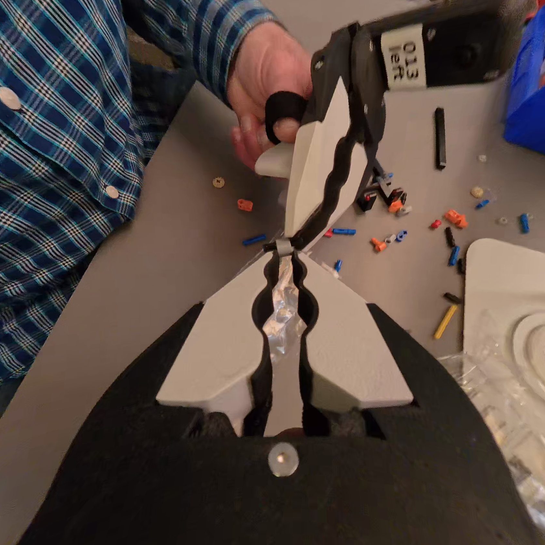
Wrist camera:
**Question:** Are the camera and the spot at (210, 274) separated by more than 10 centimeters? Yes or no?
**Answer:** yes

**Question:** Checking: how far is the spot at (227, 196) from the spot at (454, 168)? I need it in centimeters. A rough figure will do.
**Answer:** 28

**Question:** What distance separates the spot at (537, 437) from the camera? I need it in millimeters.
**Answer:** 199

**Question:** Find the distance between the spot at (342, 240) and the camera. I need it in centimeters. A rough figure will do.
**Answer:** 27

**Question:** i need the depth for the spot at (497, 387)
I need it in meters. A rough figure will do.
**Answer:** 0.21

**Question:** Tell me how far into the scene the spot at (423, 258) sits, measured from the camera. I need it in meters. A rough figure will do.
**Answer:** 0.26

